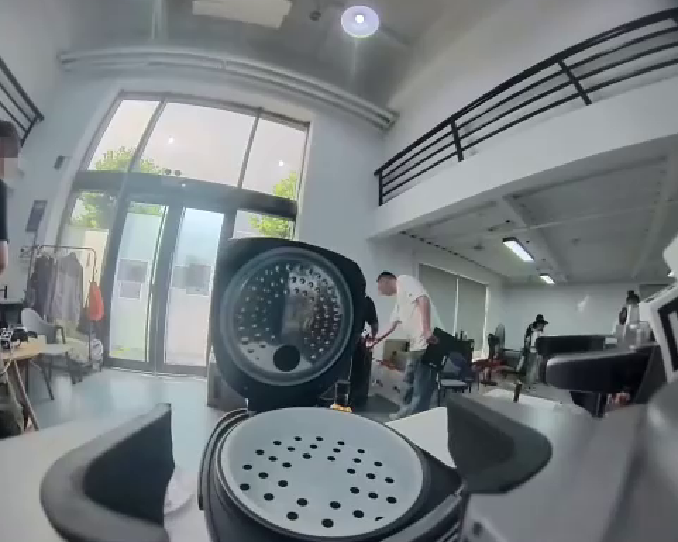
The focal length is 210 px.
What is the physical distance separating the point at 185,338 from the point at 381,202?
12.054 feet

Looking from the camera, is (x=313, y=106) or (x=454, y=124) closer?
(x=454, y=124)

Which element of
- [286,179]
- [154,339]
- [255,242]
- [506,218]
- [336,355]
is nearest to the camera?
[255,242]

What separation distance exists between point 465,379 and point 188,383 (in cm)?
419.7

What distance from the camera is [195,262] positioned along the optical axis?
2.511 metres

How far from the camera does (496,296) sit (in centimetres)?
547.2

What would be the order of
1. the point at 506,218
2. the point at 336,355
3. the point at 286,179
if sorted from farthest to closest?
the point at 286,179 → the point at 506,218 → the point at 336,355

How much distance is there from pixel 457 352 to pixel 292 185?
4.198 m

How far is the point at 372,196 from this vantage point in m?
3.670

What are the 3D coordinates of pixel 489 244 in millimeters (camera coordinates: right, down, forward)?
(2802, -547, 3611)

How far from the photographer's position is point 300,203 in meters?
3.145

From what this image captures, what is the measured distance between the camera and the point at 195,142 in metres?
2.681

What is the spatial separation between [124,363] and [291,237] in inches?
118.52

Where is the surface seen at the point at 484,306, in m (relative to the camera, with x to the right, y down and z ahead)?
(3.973, 0.868, 5.251)

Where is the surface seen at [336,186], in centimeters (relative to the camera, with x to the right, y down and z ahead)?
(-2.9, -137.8, 339.1)

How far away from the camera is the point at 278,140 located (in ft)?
10.935

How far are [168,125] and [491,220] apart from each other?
511.4cm

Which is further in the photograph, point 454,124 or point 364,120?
point 364,120

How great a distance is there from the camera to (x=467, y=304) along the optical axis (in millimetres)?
4843

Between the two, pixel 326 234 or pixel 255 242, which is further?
pixel 326 234

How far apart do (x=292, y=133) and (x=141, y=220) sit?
2855 mm

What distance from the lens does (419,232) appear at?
371.4cm

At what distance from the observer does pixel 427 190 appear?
2498 millimetres
